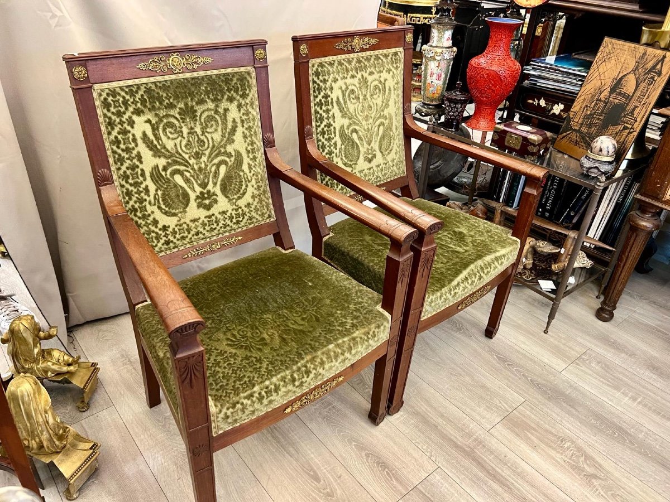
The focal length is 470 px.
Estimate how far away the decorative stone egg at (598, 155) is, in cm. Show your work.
Opposite edges: (602, 135), (602, 181)
Real size ≈ 15.1 cm
Apparent size = 181 - 135 = 46 px
Depth = focal length × real size / apparent size = 470 × 15.1 / 46 = 154.3 cm
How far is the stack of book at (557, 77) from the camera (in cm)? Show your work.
Opposite edges: (524, 66), (585, 79)
Real size ≈ 25.7 cm
Apparent size = √((585 - 524)² + (79 - 66)²) = 62 px
Depth = focal length × real size / apparent size = 470 × 25.7 / 62 = 194.8 cm
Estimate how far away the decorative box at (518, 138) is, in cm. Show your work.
Opposite edges: (493, 131), (548, 148)
Real size ≈ 21.8 cm
Apparent size = √((548 - 493)² + (148 - 131)²) = 58 px
Depth = focal length × real size / apparent size = 470 × 21.8 / 58 = 176.7 cm
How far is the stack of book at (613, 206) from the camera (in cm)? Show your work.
Opposite edges: (636, 174), (605, 242)
Real size ≈ 31.4 cm
Apparent size = √((636 - 605)² + (242 - 174)²) = 75 px
Depth = focal length × real size / apparent size = 470 × 31.4 / 75 = 196.8 cm
